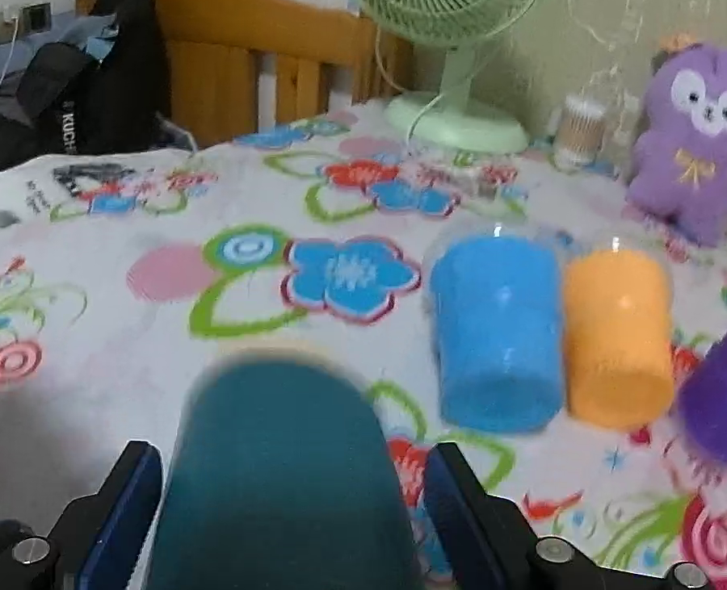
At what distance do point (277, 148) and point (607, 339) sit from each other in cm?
34.8

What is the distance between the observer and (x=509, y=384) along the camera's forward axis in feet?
0.633

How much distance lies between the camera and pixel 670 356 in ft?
0.678

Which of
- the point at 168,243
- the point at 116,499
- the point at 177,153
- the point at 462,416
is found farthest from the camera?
the point at 177,153

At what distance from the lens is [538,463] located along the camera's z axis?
0.208m

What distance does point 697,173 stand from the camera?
41.2 cm

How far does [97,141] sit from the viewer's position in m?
0.825

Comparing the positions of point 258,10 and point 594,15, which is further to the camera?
point 258,10

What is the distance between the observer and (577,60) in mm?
535

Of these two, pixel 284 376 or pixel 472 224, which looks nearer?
pixel 284 376

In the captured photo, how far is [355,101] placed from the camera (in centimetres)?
70.8

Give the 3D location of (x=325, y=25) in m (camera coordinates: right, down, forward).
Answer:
(-0.045, -0.409, 0.675)

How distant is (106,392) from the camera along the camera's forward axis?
20.5cm

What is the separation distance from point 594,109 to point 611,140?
0.198 feet

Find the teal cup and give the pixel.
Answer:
(280, 546)

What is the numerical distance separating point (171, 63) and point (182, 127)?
14.7 cm

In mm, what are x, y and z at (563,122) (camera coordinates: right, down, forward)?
(247, -209, 546)

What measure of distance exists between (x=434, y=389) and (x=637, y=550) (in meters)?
0.127
